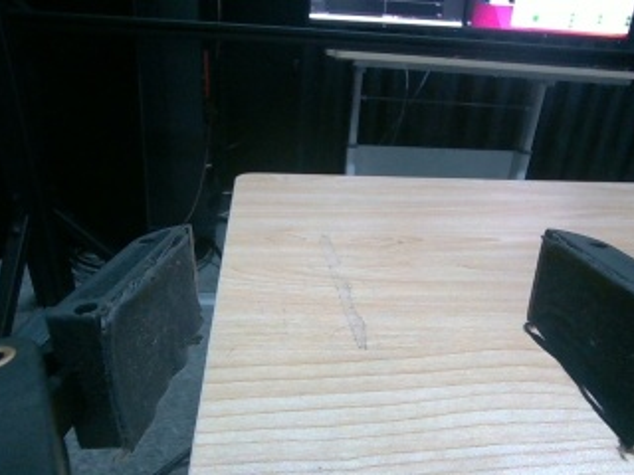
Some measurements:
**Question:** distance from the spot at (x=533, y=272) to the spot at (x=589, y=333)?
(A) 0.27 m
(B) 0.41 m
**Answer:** (A)

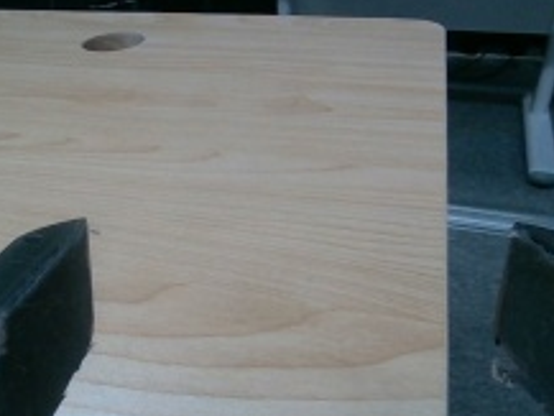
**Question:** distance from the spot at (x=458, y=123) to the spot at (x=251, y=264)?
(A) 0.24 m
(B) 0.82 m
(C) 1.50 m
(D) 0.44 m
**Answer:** (C)

